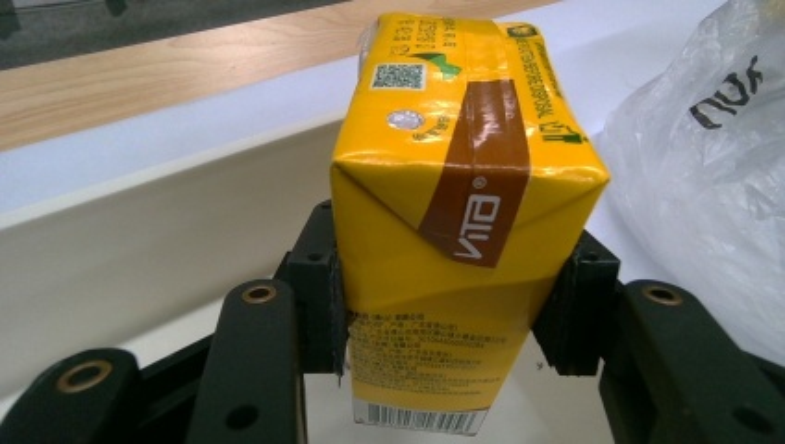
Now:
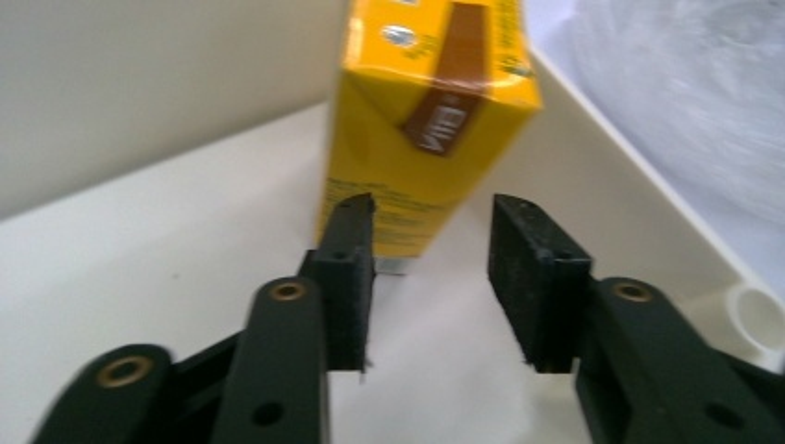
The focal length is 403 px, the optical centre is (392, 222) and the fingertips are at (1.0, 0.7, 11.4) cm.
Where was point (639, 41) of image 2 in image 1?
[675, 193]
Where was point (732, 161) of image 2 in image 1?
[772, 325]
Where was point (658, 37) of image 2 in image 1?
[694, 196]
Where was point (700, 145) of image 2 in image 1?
[738, 304]
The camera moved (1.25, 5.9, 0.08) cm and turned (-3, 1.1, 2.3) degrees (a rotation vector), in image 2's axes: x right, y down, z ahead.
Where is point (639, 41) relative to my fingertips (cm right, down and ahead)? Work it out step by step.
Same point in image 1: (675, 193)
Lens distortion: small
With the camera's turn undone = (675, 193) rotated by (3, -1.1, -2.3) degrees = (663, 161)
Parallax in y = 161 - 41 = 120 px
Pixels from centre = 161 - 222 = -61 px
Depth = (focal length × move down - pixels from centre × move ahead) / parallax = (403 × 5.9 - (-61) × 0.08) / 120 = (2377.7 - (-4.88)) / 120 = 2382.58 / 120 = 19.9 cm
Right of the camera ≈ 12.4 cm
Down from the camera ≈ -9.0 cm
Offset = (right, down, depth) - fingertips = (12.4, -9.0, 19.9) - (1.0, 0.7, 11.4) = (11.4, -9.7, 8.5) cm
If I closed now, would that point be between the fingertips? no
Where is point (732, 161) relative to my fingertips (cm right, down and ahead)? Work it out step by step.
Same point in image 1: (772, 325)
Lens distortion: small
With the camera's turn undone = (772, 325) rotated by (3, -1.1, -2.3) degrees = (757, 287)
Parallax in y = 287 - 161 = 126 px
Pixels from centre = 287 - 222 = 65 px
Depth = (focal length × move down - pixels from centre × move ahead) / parallax = (403 × 5.9 - 65 × 0.08) / 126 = (2377.7 - 5.2) / 126 = 2372.5 / 126 = 18.8 cm
Right of the camera = (x - centre x) × depth / focal length = (732 - 392) × 18.8 / 403 = 15.9 cm
Down from the camera = (y - centre y) × depth / focal length = (161 - 222) × 18.8 / 403 = -2.8 cm
Offset = (right, down, depth) - fingertips = (15.9, -2.8, 18.8) - (1.0, 0.7, 11.4) = (14.9, -3.5, 7.4) cm
If I closed now, would that point be between the fingertips? no
